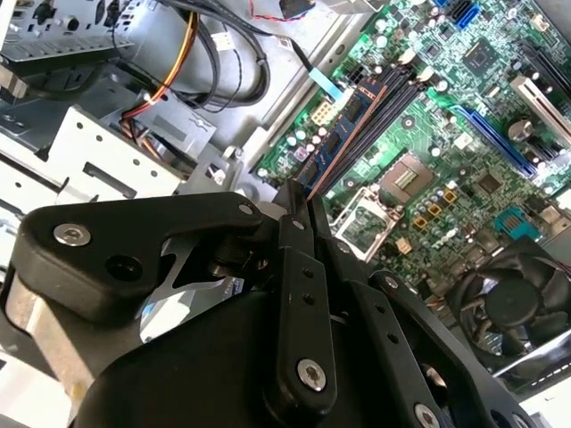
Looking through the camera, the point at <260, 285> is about 4.0 inches away.
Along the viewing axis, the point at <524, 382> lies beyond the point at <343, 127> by 3.9 inches.
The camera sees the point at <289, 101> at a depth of 12.5 inches.
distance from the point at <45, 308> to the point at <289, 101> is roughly 11.1 inches
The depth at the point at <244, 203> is 4.6 inches.
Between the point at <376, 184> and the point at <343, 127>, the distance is 7.3 inches.
